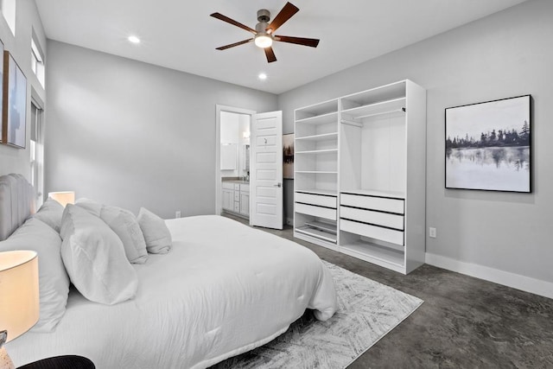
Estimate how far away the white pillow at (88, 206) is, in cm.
173.4
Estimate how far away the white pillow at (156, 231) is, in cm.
192.3
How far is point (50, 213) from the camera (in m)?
1.71
